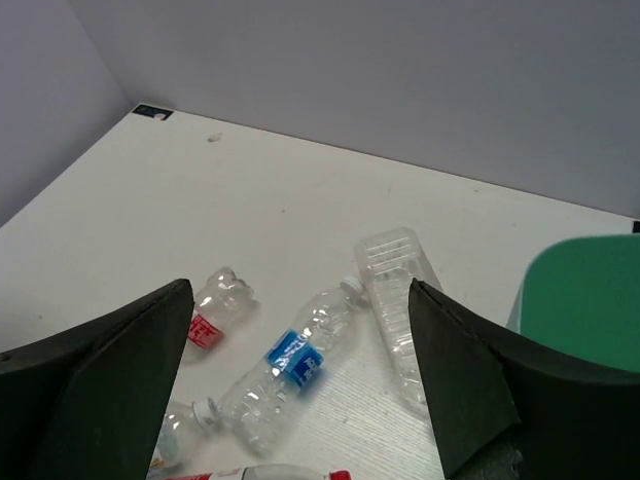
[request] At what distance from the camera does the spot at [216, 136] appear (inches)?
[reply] approximately 32.0 in
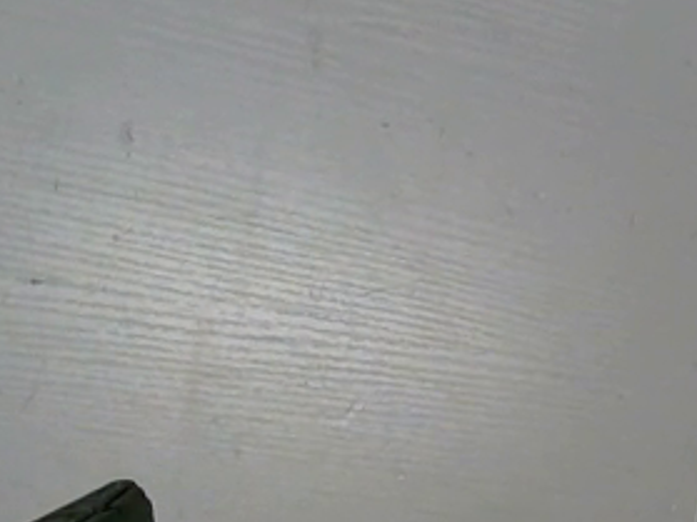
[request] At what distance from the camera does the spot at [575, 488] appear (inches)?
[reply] approximately 12.1 in
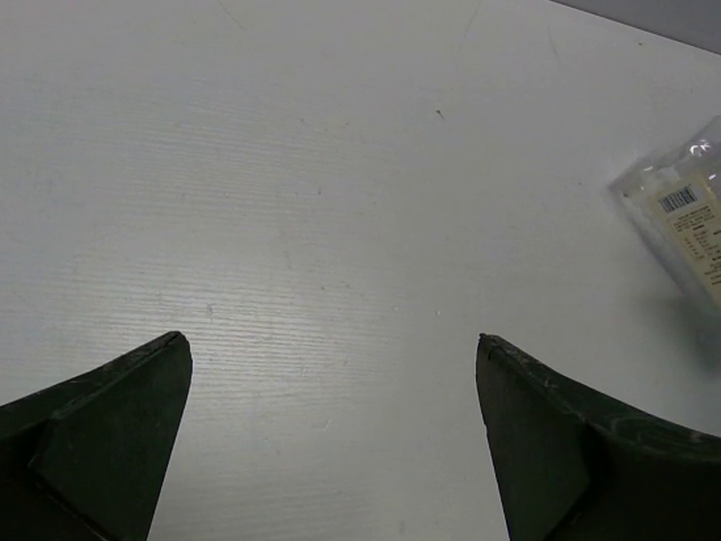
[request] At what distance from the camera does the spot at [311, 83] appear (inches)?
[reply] approximately 16.1 in
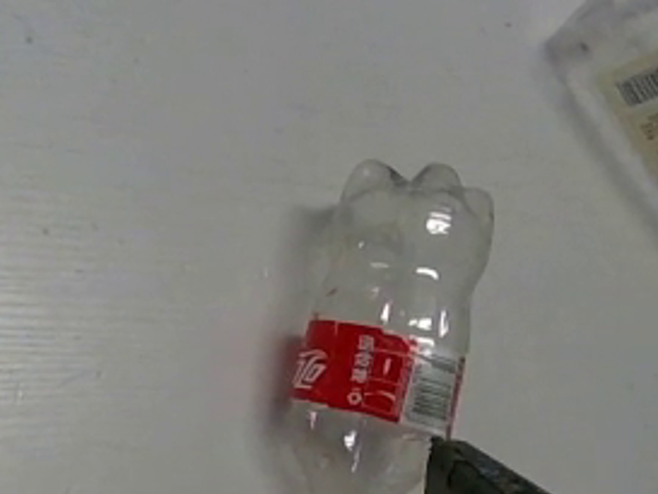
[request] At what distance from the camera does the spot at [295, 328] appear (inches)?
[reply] approximately 15.0 in
